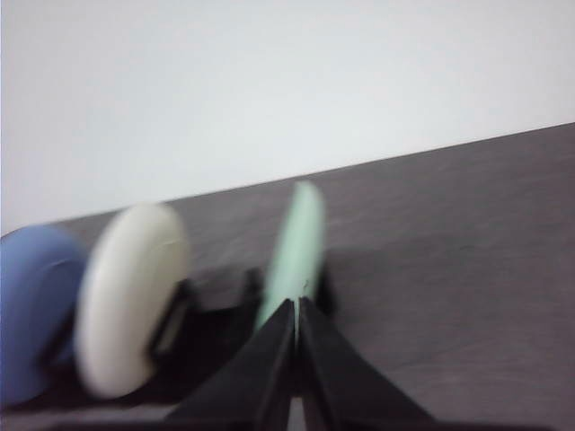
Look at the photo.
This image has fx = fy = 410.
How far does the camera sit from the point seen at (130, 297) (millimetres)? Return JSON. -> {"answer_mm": 366}
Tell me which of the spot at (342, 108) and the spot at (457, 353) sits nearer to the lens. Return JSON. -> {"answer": "spot at (457, 353)"}
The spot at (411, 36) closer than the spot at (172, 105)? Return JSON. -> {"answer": true}
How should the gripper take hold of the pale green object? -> Pinch it gently by its thin upper edge and lift it straight up out of the dark holder.
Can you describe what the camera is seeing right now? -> Several rounded, plate-like objects in blue, cream and pale green stand on edge in a dark holder. They are on a dark grey surface with a plain, pale background behind it. Dark gripper parts show at the bottom of the view, and the picture is blurry.
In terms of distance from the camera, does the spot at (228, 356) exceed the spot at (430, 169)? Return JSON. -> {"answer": false}
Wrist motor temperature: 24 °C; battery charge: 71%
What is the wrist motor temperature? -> The wrist motor temperature is 24 °C.
